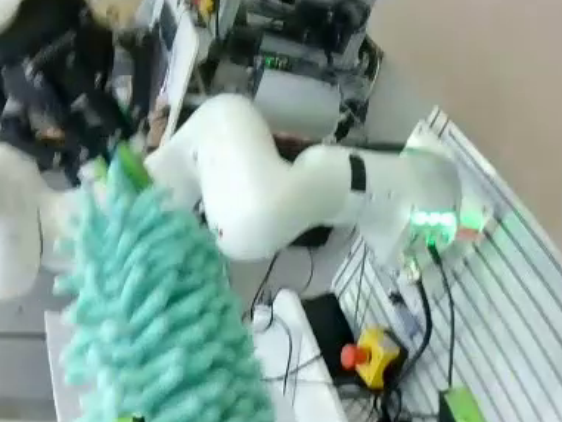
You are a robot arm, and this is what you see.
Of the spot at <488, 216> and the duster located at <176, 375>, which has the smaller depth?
The duster located at <176, 375>
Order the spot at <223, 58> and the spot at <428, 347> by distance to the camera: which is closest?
The spot at <428, 347>
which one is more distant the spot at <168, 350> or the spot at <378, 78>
The spot at <378, 78>
